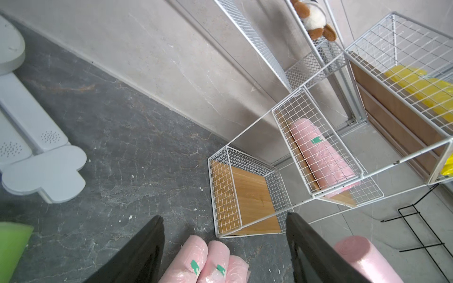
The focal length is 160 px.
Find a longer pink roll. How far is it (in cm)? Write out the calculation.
Position in the image: (329, 167)
Edge pixels: (303, 118), (338, 182)
Span in the image = sqrt((338 - 303)^2 + (182 - 118)^2) = 73 px
Real span: about 12.8 cm
Depth = focal length * real span / span in the image = 160 * 12.8 / 73 = 28.1 cm
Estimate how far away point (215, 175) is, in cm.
45.1
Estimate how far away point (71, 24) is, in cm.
33.7
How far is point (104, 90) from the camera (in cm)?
35.5
